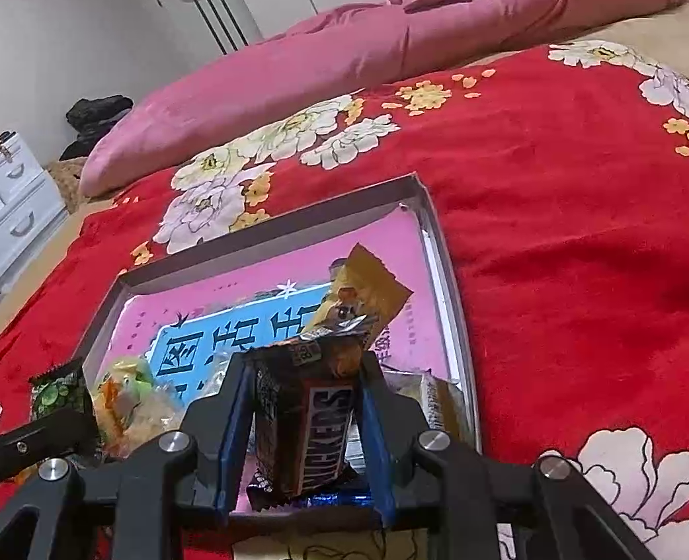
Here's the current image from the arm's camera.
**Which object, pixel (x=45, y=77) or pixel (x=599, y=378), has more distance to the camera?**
pixel (x=45, y=77)

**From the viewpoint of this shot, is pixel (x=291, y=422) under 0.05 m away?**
Nope.

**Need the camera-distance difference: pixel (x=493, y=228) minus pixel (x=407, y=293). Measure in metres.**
0.073

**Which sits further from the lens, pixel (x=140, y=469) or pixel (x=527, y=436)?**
pixel (x=527, y=436)

